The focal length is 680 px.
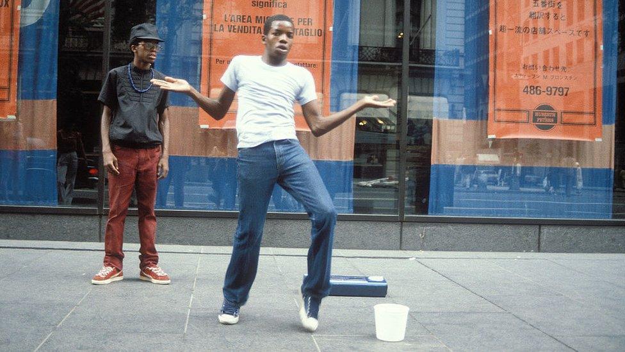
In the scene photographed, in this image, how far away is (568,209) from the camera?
27.7 ft

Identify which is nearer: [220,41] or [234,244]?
[234,244]

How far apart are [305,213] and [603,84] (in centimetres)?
401

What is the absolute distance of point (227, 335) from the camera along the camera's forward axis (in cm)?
416

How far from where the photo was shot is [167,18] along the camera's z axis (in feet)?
26.4

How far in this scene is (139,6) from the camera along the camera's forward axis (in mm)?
8016

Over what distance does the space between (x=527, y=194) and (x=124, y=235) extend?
484 centimetres

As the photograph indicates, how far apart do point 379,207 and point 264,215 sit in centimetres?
391

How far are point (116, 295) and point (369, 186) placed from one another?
12.5ft

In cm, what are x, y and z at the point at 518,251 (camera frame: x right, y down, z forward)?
(248, 90, 824)

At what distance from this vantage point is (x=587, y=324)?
186 inches

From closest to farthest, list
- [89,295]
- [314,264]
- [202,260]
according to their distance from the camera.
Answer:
[314,264], [89,295], [202,260]

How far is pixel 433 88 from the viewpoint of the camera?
27.1ft

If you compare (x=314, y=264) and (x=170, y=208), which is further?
(x=170, y=208)

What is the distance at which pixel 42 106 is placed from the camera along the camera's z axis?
795 centimetres

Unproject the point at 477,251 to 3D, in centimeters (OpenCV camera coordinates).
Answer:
(197, 90, 818)

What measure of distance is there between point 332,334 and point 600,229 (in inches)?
208

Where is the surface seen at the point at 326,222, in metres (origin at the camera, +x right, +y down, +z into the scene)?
(0.08, 0.28, 4.18)

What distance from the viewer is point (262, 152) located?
14.3 ft

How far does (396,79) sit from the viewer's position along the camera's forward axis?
823 cm

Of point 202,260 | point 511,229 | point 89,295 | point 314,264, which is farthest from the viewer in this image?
point 511,229

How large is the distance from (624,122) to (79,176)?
6588 mm

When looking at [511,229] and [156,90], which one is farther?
[511,229]
